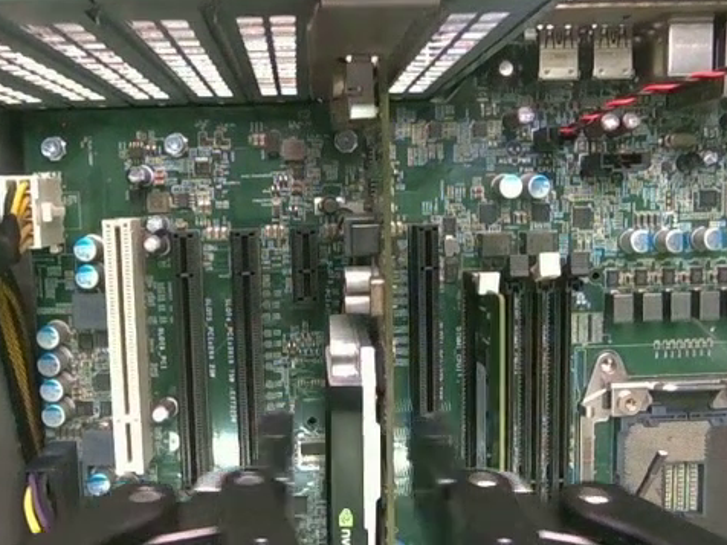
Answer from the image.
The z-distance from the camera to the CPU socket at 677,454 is 22.8 cm.
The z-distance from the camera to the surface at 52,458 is 19.4 cm.
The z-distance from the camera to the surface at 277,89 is 18.0 cm.
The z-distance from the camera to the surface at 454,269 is 21.4 cm.
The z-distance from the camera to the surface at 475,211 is 21.3 cm.
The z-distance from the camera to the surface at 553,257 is 19.9 cm.
